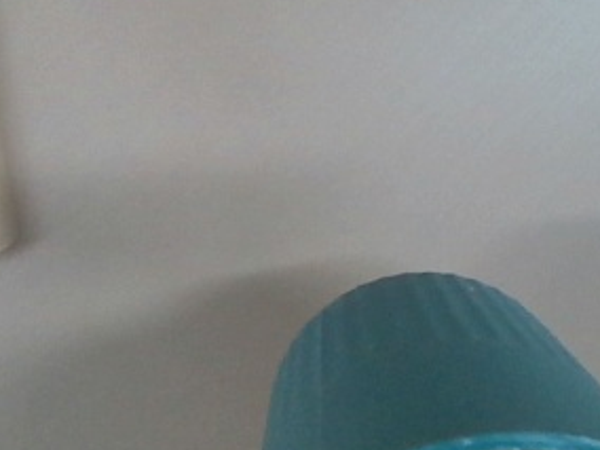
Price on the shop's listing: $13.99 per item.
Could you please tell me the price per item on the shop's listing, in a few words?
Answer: $13.99 per item
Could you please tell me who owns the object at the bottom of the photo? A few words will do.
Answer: The photo can't show that.
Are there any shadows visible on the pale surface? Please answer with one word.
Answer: Yes
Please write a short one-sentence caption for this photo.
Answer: A ridged teal cup-like object sits against a plain, pale grey surface.
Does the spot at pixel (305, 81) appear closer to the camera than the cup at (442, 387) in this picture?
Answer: No
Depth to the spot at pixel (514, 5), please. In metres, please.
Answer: Approx. 0.281 m
